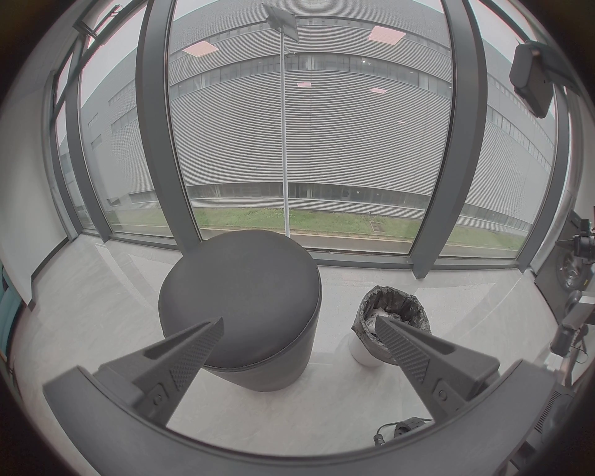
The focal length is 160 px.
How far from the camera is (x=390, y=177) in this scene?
682 millimetres

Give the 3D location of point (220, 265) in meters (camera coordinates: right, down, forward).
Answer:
(-0.148, 0.051, 0.289)

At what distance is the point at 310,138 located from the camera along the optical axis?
25.21 inches

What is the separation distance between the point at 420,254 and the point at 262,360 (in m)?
0.98

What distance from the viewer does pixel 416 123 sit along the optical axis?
0.52 meters

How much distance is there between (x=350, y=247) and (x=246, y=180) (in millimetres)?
696

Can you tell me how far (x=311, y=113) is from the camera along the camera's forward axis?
0.58m

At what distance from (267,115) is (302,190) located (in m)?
0.39

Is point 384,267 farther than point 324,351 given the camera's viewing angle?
Yes

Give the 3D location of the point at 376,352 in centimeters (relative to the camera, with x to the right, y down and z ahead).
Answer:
(21.7, 31.0, 35.4)

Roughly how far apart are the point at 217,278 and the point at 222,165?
27.67 inches

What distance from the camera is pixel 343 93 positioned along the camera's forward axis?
513 millimetres

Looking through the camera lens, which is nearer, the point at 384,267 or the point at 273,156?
the point at 273,156

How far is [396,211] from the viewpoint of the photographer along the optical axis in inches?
30.30

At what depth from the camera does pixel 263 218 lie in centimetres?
89.7

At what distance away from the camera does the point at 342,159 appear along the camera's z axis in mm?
673

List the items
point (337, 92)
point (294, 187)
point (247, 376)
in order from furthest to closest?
point (294, 187), point (337, 92), point (247, 376)

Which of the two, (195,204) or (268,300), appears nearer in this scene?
(268,300)

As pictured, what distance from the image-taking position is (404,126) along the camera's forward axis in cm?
54.2

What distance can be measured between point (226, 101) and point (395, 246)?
119.9 centimetres

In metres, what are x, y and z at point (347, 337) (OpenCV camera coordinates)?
(0.203, 0.402, 0.579)

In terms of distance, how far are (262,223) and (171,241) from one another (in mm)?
798

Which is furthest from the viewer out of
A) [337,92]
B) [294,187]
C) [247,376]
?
[294,187]
